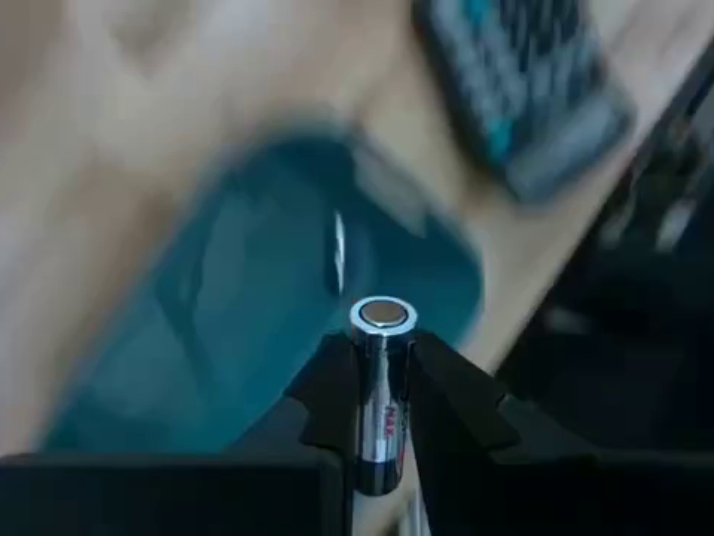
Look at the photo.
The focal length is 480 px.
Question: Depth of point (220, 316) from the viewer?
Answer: 0.262 m

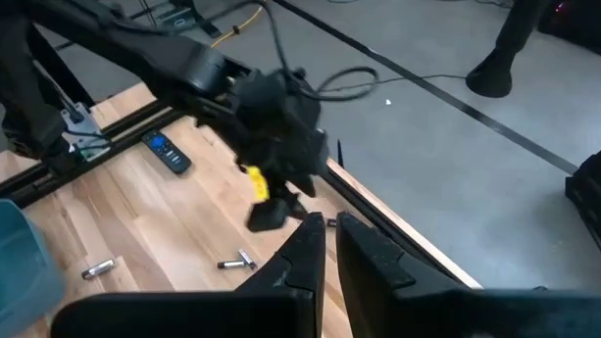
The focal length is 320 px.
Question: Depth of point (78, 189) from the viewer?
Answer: 0.638 m

